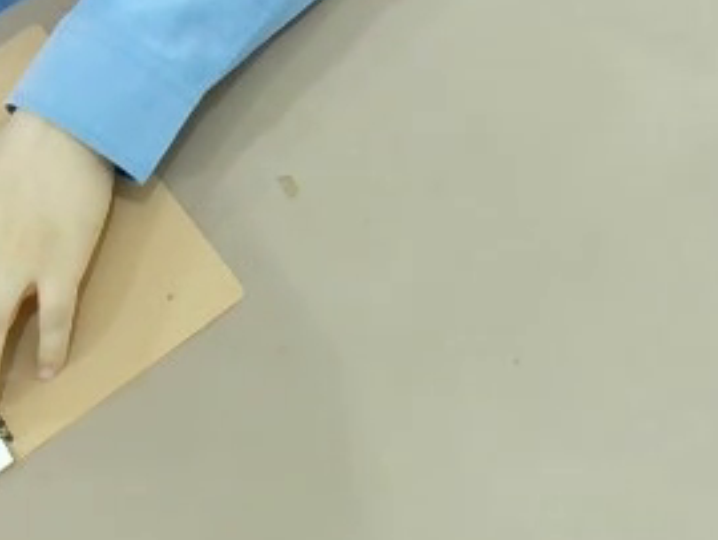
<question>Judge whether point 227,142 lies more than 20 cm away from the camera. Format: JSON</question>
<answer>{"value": true}</answer>
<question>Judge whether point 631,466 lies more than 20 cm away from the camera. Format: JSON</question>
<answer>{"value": true}</answer>
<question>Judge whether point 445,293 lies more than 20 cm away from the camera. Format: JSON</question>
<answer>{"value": true}</answer>
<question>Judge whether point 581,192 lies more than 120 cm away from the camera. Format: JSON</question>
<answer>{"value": false}</answer>
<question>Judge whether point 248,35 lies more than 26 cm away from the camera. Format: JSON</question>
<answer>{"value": true}</answer>
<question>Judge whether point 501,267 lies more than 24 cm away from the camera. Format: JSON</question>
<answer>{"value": true}</answer>
